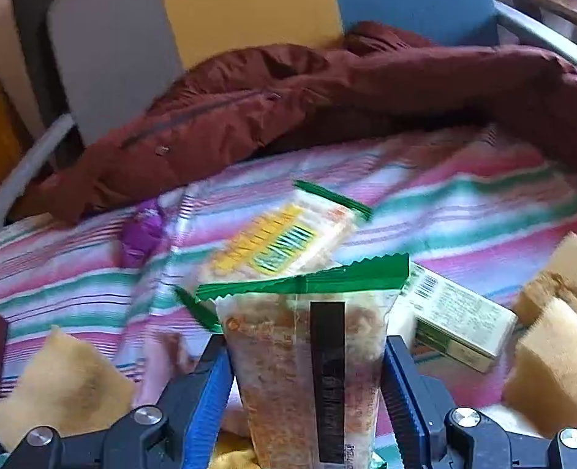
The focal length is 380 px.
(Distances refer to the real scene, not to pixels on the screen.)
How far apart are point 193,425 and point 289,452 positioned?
6.9 cm

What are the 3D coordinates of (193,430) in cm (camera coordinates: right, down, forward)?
(-2.2, 4.4, 7.5)

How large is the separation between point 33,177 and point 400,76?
849 mm

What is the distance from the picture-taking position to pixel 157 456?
6.7 cm

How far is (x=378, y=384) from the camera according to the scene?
0.110 metres

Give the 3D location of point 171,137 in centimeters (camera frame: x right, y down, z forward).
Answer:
(-11.6, -9.5, 35.2)

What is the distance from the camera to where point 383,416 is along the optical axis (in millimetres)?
183

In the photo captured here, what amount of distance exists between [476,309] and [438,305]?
2.2cm

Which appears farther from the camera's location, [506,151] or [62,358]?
[506,151]

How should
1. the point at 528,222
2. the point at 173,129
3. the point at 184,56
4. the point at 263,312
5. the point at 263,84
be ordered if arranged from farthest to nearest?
the point at 184,56, the point at 263,84, the point at 173,129, the point at 528,222, the point at 263,312

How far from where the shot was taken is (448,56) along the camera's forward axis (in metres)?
0.281

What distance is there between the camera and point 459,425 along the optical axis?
0.230 feet

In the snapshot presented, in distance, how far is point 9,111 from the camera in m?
1.125

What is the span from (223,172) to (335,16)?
0.554 meters

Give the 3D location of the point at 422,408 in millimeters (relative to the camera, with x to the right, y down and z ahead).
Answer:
(31, 41, 78)

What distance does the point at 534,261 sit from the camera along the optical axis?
0.738ft

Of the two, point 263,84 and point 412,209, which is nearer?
point 412,209

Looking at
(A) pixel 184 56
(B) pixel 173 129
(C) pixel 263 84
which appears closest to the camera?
(B) pixel 173 129

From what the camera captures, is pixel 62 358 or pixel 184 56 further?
pixel 184 56

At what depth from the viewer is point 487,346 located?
6.65 inches

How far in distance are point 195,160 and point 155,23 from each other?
62.4cm

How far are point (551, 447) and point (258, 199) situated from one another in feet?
0.998

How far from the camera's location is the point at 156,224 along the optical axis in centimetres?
32.1
